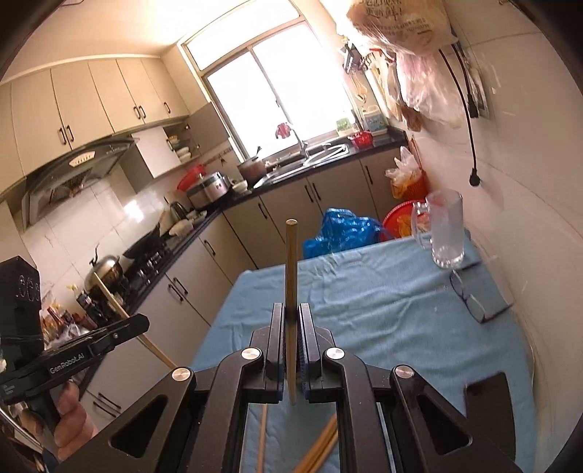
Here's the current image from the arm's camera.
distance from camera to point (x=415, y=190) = 104.0 cm
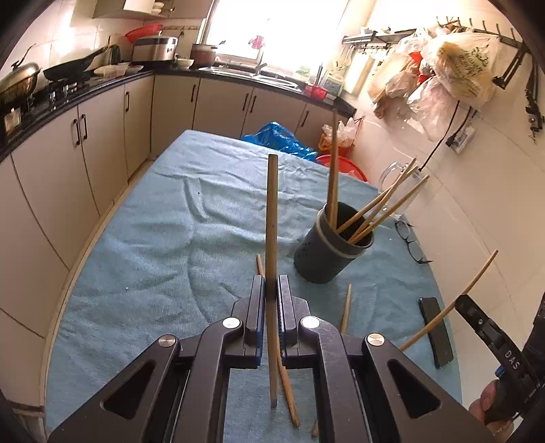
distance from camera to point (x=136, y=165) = 129.3 cm
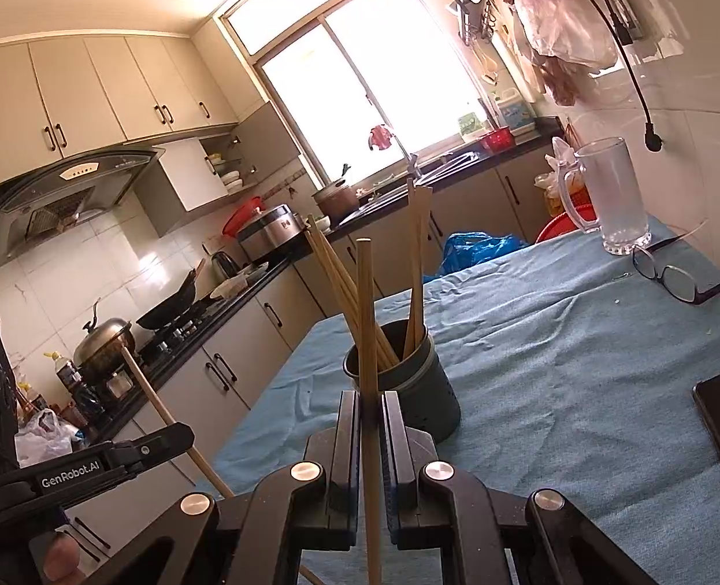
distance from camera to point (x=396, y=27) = 166.1 cm
